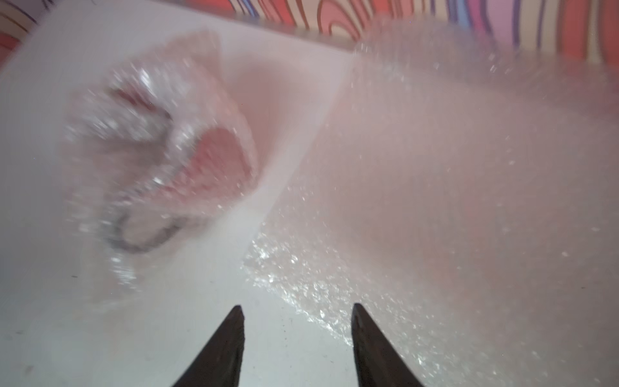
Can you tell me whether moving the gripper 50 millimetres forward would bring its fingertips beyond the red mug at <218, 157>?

no

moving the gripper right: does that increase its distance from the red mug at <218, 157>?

yes

